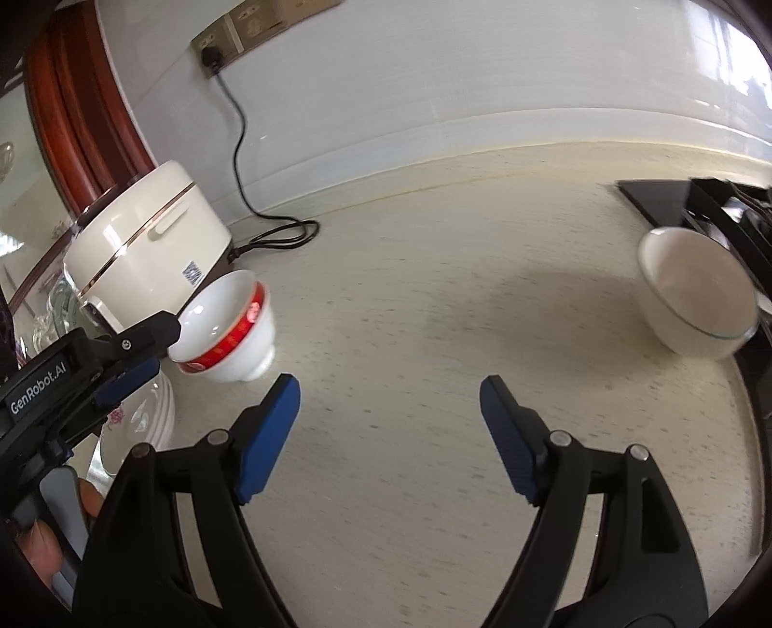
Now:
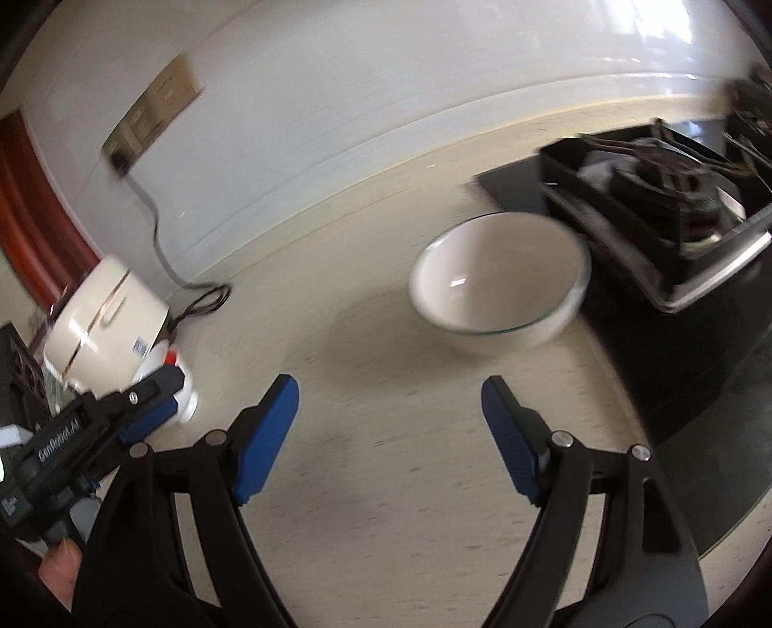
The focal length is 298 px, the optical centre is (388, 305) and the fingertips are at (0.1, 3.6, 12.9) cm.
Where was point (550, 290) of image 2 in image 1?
[726, 319]
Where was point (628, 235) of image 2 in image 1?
[766, 290]
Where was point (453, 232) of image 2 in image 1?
[656, 235]
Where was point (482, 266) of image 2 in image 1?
[669, 274]
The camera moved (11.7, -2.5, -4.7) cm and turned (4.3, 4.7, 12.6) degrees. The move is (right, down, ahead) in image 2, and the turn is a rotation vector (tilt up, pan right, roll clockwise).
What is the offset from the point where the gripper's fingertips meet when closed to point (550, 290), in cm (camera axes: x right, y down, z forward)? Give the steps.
In image 1: (726, 319)
Lens distortion: too large to triangulate
Depth ~ 17.4 cm
Right of the camera ~ 10.5 cm
Down from the camera ~ -1.0 cm
From the fingertips = (right, down, depth) - fingertips = (10.5, -1.0, 17.4) - (0.1, 3.6, 12.9) = (10.4, -4.6, 4.5) cm
Would the fingertips close on that exact spot? no
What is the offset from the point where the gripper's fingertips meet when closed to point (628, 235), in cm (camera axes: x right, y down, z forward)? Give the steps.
In image 1: (766, 290)
Lens distortion: too large to triangulate
Depth ~ 15.3 cm
Right of the camera ~ 16.7 cm
Down from the camera ~ -4.8 cm
From the fingertips = (right, down, depth) - fingertips = (16.7, -4.8, 15.3) - (0.1, 3.6, 12.9) = (16.6, -8.4, 2.4) cm
Would the fingertips close on that exact spot? no
